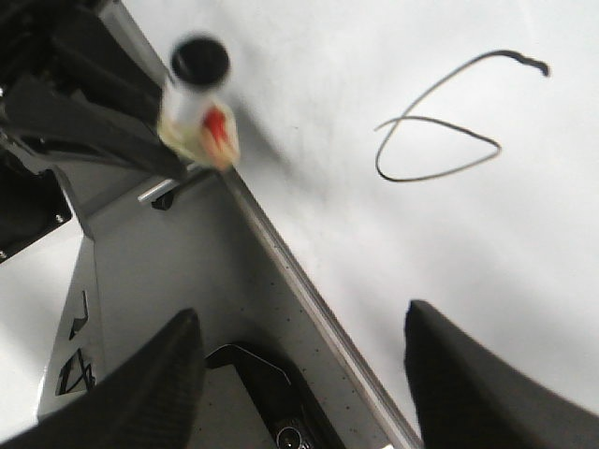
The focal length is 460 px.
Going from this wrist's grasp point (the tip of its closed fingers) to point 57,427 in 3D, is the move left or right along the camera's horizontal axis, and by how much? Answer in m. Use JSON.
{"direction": "left", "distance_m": 0.036}

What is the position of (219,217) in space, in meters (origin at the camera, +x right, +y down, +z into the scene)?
(-0.248, 0.008, 1.356)

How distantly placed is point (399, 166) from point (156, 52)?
0.30 meters

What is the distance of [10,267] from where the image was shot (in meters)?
0.50

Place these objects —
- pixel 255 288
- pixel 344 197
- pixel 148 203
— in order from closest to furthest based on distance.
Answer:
pixel 344 197, pixel 255 288, pixel 148 203

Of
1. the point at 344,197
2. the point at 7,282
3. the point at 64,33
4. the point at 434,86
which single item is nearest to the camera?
the point at 64,33

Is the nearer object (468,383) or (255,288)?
(468,383)

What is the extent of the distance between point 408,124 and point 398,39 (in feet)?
0.14

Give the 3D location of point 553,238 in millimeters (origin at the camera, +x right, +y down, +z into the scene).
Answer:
(103, 10, 190)

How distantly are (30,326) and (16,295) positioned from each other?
0.04 meters

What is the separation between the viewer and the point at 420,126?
23.1 centimetres

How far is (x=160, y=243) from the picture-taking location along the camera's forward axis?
4.474 feet

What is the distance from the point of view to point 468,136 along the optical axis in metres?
0.21

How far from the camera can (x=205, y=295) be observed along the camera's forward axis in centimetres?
126.4

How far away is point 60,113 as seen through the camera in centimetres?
19.1

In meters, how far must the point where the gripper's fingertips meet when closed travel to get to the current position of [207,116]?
0.11

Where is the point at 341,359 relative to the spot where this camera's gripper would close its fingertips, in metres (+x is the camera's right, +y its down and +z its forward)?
(0.024, 0.062, 0.179)

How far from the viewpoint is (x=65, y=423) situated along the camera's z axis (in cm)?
6.7

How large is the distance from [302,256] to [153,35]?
0.27 m

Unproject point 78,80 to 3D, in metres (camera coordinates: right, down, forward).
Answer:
(-0.094, -0.056, 0.193)

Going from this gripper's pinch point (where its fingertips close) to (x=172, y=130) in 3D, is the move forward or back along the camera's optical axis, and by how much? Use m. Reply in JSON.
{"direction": "forward", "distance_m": 0.070}

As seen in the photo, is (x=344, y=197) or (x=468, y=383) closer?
(x=468, y=383)

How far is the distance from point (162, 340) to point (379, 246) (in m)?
0.18

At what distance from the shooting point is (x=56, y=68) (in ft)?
0.61

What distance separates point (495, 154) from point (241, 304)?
1.09m

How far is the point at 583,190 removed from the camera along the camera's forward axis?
180mm

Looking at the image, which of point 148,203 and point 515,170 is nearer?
point 515,170
